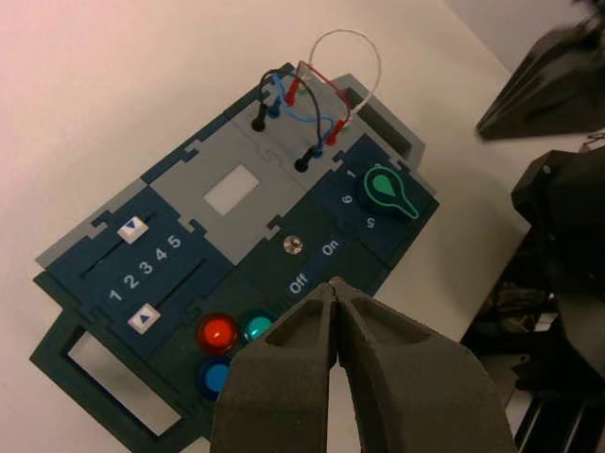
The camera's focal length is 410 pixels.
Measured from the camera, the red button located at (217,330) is 318mm away.
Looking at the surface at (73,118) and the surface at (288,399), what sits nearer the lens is the surface at (288,399).
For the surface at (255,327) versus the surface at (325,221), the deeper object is the surface at (325,221).
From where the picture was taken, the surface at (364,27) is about 603mm away.
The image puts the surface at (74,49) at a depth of 449mm.
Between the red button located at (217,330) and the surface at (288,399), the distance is 260mm.
